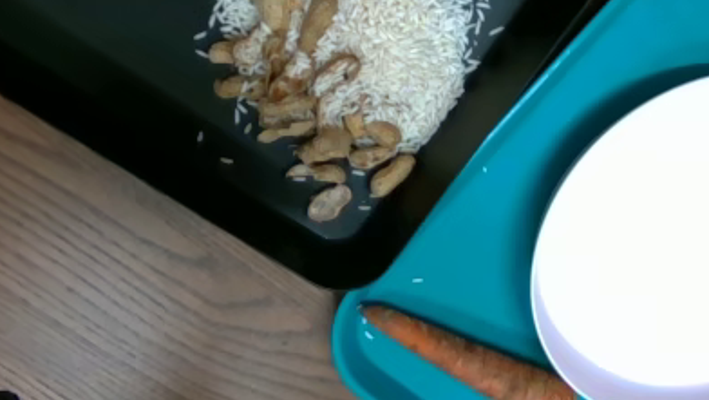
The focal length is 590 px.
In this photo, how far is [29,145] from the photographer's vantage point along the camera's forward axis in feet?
0.899

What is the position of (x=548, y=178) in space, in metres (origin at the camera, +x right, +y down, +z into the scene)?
(0.097, -0.011, 0.303)

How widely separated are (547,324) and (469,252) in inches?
2.12

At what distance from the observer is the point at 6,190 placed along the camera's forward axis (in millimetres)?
279

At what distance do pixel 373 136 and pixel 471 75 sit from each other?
0.180 ft

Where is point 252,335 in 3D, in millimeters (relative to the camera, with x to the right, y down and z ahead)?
(-56, 73, 313)

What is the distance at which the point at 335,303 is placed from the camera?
1.025 ft

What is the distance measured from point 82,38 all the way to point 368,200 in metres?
0.154

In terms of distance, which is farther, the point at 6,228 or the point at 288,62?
the point at 6,228

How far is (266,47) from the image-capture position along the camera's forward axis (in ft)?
0.854

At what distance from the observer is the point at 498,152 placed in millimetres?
296

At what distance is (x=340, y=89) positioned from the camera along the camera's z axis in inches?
10.51

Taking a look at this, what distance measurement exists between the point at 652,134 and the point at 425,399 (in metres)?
0.182

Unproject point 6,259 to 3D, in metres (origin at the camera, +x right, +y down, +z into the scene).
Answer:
(-0.179, 0.031, 0.288)

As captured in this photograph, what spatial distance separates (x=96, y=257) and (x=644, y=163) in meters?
0.281

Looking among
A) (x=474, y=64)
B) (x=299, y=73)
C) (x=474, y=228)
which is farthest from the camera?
(x=474, y=228)

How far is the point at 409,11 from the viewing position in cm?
26.7

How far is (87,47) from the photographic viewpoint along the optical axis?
0.863 feet

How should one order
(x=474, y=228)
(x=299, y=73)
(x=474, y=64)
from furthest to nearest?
1. (x=474, y=228)
2. (x=474, y=64)
3. (x=299, y=73)

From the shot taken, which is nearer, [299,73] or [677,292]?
[299,73]

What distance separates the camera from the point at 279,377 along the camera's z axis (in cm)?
32.2

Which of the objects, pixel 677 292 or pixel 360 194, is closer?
pixel 360 194

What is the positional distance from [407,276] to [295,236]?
0.208 feet
